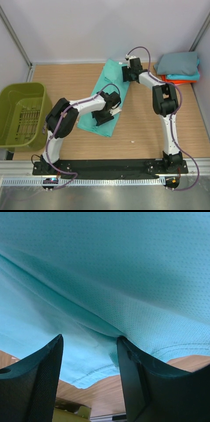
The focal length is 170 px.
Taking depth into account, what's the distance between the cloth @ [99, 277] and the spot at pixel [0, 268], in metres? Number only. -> 0.07
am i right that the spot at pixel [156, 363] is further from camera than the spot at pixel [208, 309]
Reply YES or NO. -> NO
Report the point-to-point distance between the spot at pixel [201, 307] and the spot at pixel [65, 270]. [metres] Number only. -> 0.09
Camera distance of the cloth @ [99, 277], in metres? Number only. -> 0.10
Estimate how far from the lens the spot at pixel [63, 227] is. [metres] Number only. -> 0.08
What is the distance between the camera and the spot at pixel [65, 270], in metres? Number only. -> 0.10
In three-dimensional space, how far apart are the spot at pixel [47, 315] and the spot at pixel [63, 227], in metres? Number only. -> 0.08
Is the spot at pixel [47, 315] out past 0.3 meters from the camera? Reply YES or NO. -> NO
